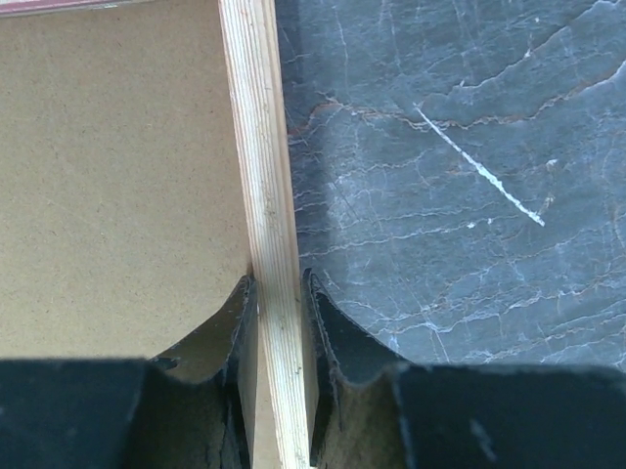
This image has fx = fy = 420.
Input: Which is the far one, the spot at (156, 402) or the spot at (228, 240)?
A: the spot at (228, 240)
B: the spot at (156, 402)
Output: A
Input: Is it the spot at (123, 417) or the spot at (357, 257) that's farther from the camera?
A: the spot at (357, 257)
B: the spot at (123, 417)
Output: A
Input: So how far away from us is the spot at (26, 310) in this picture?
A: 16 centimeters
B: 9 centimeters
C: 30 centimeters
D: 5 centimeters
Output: A
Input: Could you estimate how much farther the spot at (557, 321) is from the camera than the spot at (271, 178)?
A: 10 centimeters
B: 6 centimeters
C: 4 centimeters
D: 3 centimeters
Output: C
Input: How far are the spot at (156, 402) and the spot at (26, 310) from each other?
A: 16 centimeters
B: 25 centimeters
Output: A
